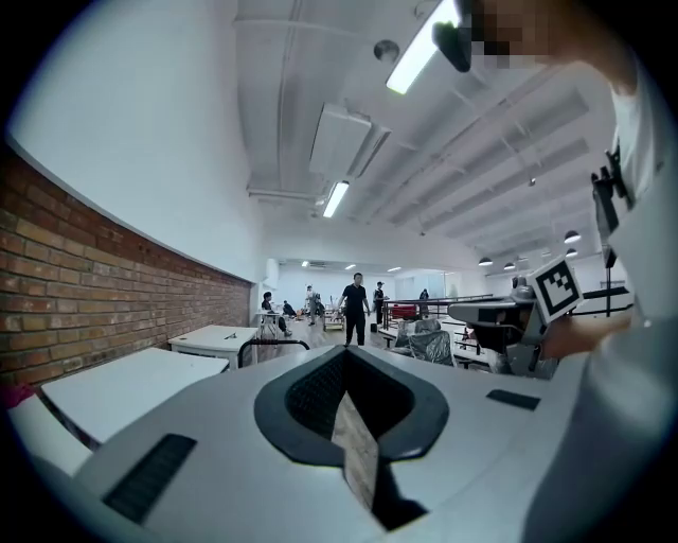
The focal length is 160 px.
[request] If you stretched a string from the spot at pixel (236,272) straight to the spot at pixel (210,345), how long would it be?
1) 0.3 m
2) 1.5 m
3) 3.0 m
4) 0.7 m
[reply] 2)
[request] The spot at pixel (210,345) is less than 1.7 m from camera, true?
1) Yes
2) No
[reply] 1)
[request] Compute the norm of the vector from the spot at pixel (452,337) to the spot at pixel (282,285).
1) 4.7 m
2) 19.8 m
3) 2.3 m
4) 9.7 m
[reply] 1)
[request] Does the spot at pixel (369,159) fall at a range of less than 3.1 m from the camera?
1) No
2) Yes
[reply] 2)
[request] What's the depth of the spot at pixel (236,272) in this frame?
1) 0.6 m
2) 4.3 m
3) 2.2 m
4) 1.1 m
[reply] 3)
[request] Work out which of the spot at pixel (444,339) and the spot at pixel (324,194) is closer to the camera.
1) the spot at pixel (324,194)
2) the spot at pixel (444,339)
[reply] 2)
